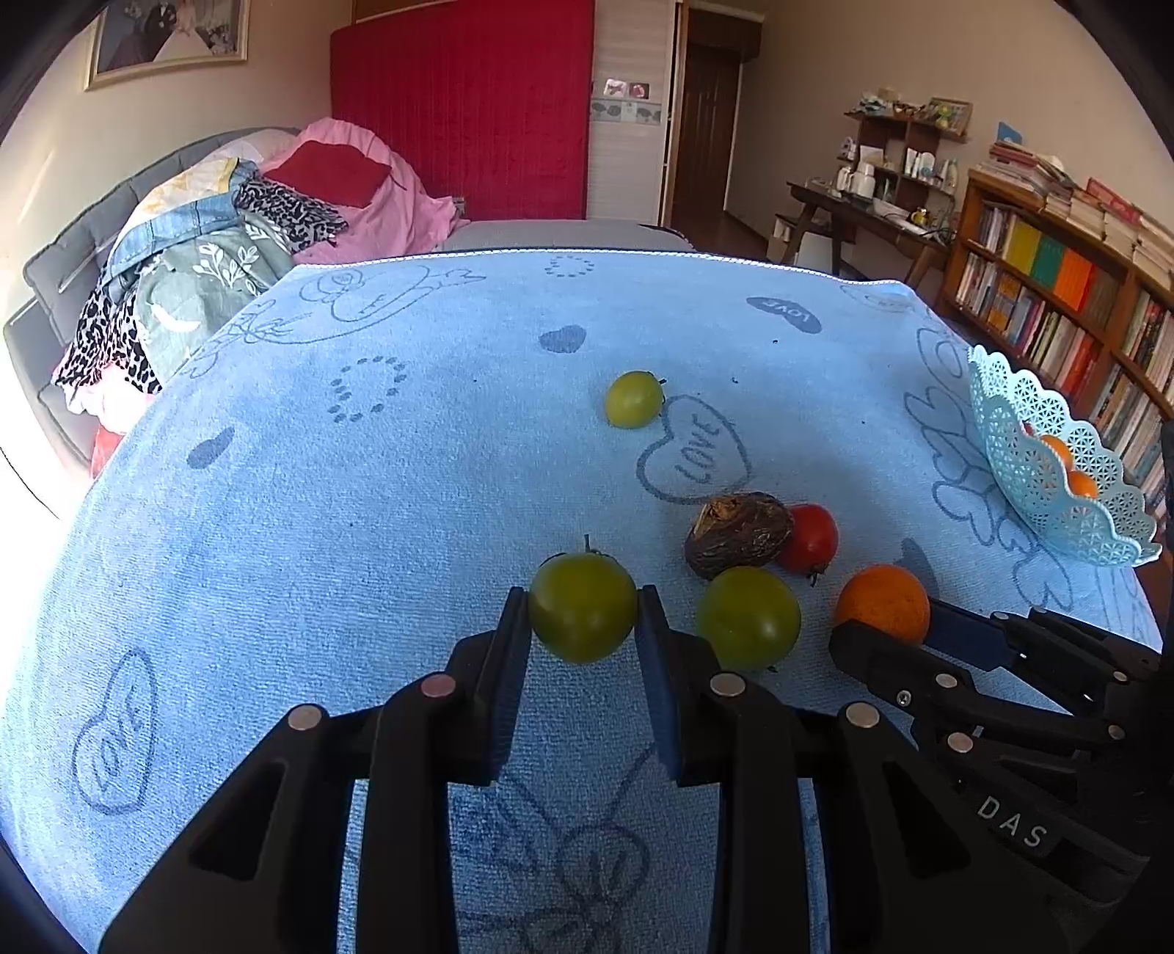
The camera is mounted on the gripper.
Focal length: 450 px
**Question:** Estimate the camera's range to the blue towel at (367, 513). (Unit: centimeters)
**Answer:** Around 17.6 cm.

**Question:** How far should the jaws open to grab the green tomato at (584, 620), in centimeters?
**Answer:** Around 2.9 cm.

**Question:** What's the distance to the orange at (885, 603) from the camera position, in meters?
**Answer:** Around 0.123 m.

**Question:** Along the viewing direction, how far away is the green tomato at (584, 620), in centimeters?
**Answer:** Around 10.7 cm.

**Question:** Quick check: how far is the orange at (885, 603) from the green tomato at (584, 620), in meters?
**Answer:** Around 0.103 m.

